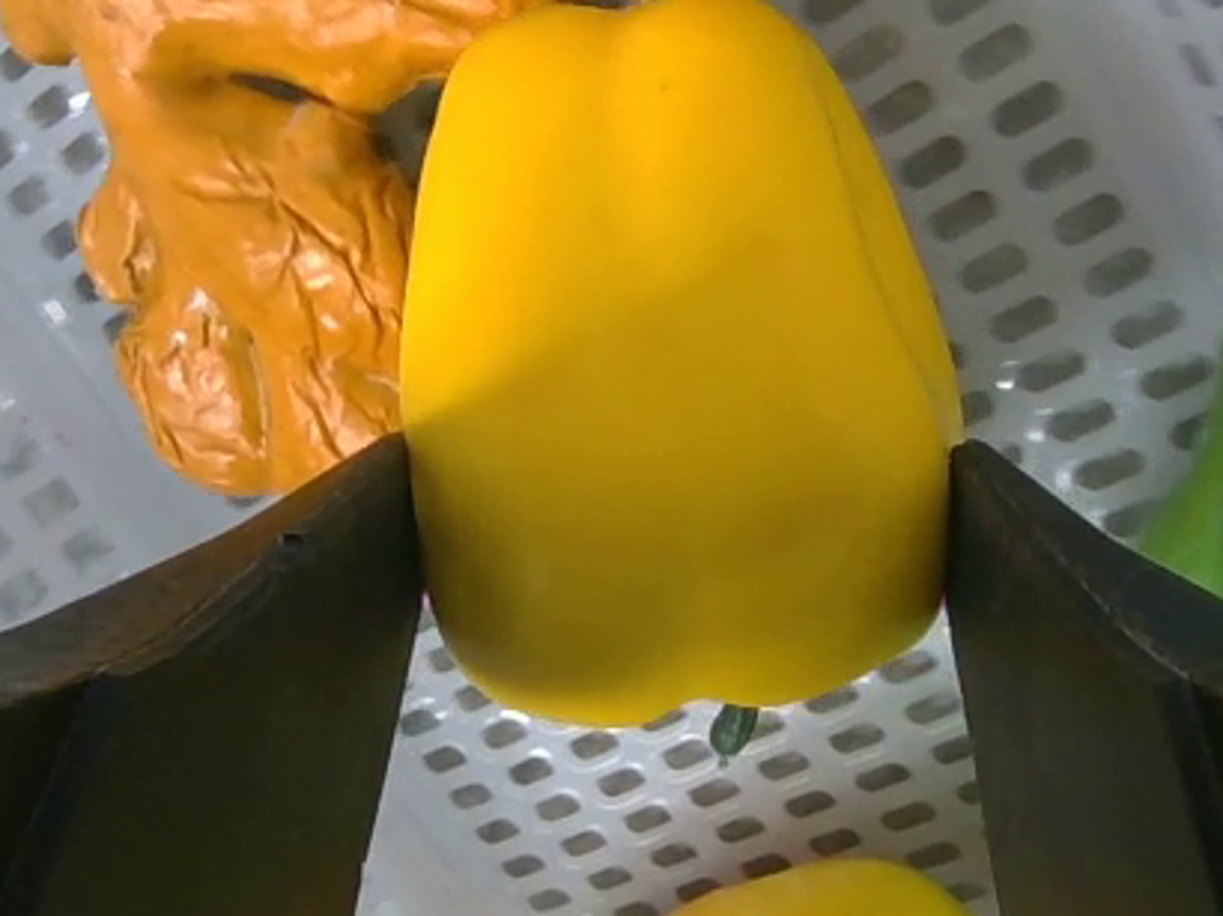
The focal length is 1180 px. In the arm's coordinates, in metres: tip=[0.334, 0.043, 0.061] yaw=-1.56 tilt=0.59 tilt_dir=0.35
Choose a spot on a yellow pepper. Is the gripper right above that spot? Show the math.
Yellow pepper: at (684, 401)
Spot straight below the gripper: (682, 467)
Error right in the image ≈ 0.006 m
Error up in the image ≈ 0.019 m
Image right, in the arm's axes = (cos(yaw), sin(yaw)) = (cos(-1.56), sin(-1.56)) = (0.011, -1.000)
Image up, in the arm's axes = (-sin(yaw), cos(yaw)) = (1.000, 0.011)
Move = error right × image right + error up × image up = 0.006 × (0.011, -1.000) + 0.019 × (1.000, 0.011) = (0.019, -0.006) m
New position = tip + move = (0.334, 0.043) + (0.019, -0.006) = (0.353, 0.037) m
Distance to move = √(0.019² + (-0.006)²) = 0.01992 m
Lined up (within 0.02 m)? 0.01992 < 0.02, so yes
